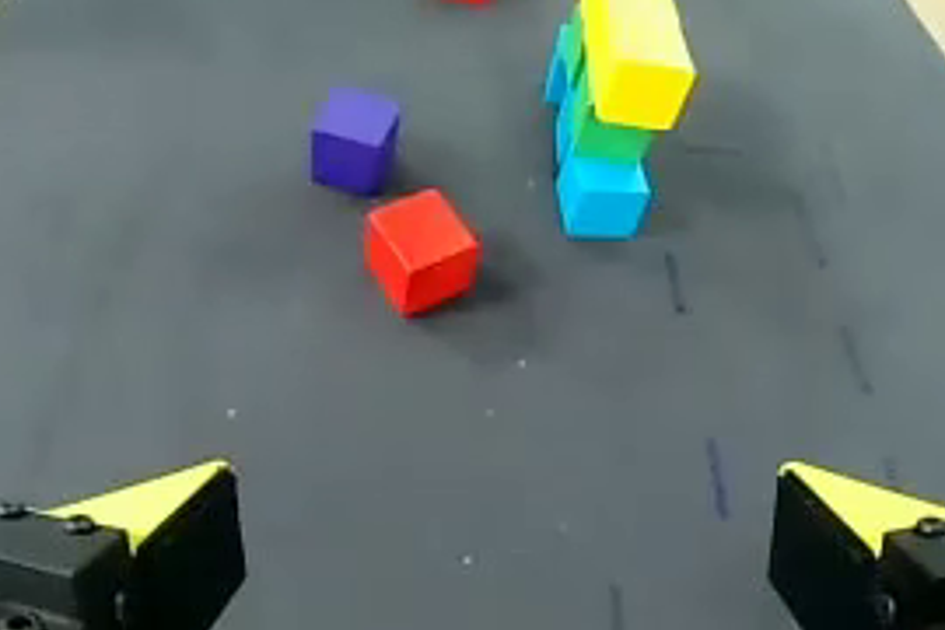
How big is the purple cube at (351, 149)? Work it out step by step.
Actual span ≈ 4.3 cm
Edges: (343, 191), (363, 91)
Apparent span = √((363 - 343)² + (191 - 91)²) = 102 px
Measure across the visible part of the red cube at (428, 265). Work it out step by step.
Actual span ≈ 4.3 cm
Edges: (395, 200), (447, 303)
Apparent span = √((447 - 395)² + (303 - 200)²) = 115 px
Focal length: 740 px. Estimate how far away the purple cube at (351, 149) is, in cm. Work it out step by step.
Distance = focal length × actual span / apparent span = 740 × 4.3 / 102 = 31.2 cm
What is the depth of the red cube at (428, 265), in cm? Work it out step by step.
Distance = focal length × actual span / apparent span = 740 × 4.3 / 115 = 27.7 cm
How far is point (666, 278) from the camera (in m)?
0.316
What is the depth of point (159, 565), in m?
0.072
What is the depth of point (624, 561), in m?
0.229
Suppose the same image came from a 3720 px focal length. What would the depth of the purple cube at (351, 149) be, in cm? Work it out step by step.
Distance = focal length × actual span / apparent span = 3720 × 4.3 / 102 = 156.8 cm
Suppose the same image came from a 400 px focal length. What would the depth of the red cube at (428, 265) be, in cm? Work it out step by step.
Distance = focal length × actual span / apparent span = 400 × 4.3 / 115 = 15.0 cm
